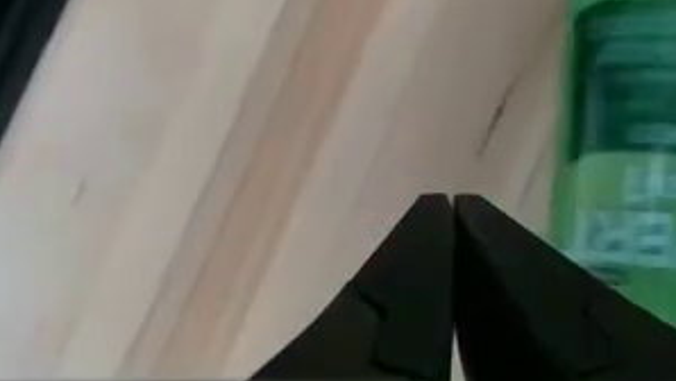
1. Could you estimate how far the spot at (85, 180) is from the camera, in centimeters? Leave out the unit.
20.6
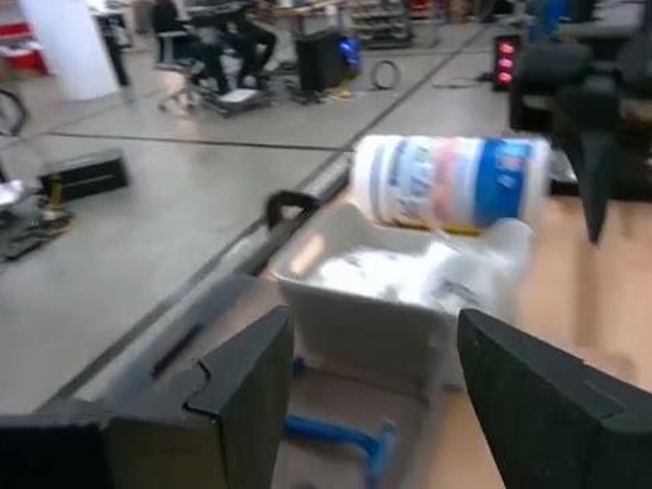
2. Could you estimate how far the spot at (231, 204) is from the camera, in centimeters? Leave out the unit.
266.1
